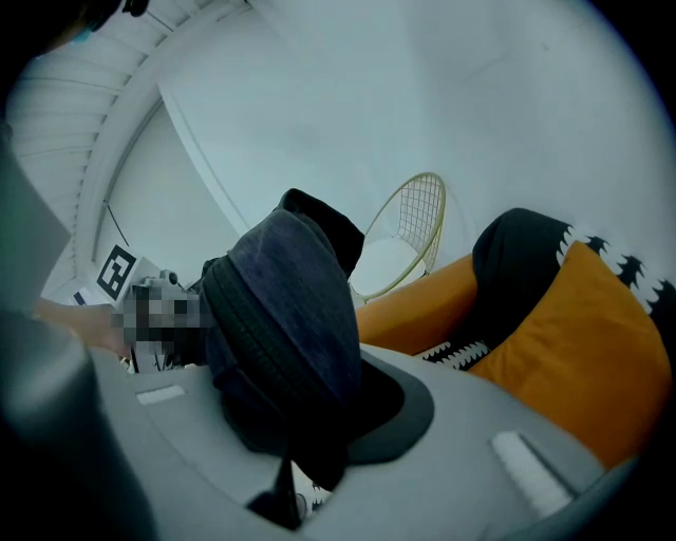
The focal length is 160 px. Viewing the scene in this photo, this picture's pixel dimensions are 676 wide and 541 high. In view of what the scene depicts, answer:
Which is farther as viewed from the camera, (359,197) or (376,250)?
(359,197)

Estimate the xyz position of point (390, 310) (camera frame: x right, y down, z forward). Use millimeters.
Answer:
(126, 100, 356)

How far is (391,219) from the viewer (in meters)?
0.881

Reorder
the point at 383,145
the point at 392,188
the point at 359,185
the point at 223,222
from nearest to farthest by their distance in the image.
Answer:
the point at 383,145 → the point at 392,188 → the point at 359,185 → the point at 223,222

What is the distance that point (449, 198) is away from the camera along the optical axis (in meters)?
0.425

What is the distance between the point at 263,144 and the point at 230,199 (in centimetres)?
51.9

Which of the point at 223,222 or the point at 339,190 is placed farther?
the point at 223,222

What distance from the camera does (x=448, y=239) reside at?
513 mm

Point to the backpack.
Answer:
(285, 316)

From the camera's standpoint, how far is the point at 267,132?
0.842m

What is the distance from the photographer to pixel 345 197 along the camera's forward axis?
106.0cm

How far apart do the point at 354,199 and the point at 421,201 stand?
0.571 meters

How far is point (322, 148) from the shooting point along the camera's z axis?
2.948ft

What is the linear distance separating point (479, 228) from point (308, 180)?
1016mm

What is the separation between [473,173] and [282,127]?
112.3 cm

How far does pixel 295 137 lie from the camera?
868mm

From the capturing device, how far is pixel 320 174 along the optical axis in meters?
0.993

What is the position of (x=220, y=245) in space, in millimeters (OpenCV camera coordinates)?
(-1262, -238, 1510)
